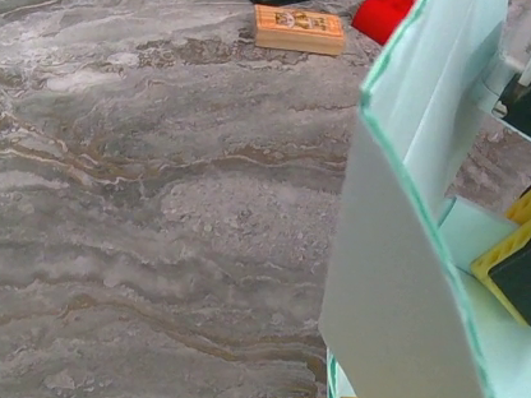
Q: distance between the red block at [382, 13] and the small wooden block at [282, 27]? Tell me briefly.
My estimate is 8.3 centimetres.

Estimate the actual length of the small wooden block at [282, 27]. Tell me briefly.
Probably 5.9 centimetres.

